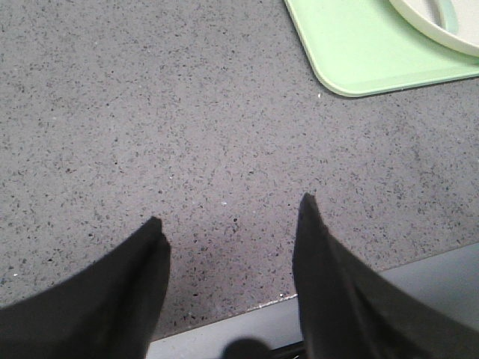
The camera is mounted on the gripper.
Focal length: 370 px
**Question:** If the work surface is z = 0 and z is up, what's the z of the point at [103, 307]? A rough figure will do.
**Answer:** around 185 mm

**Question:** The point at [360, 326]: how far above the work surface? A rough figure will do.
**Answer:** around 190 mm

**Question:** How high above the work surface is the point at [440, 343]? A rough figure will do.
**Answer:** around 204 mm

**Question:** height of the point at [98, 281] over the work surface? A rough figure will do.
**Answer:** around 179 mm

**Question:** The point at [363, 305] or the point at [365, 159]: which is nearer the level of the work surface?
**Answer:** the point at [365, 159]

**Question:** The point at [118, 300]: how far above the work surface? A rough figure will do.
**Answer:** around 178 mm

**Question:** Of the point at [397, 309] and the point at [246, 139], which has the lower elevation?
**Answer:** the point at [246, 139]

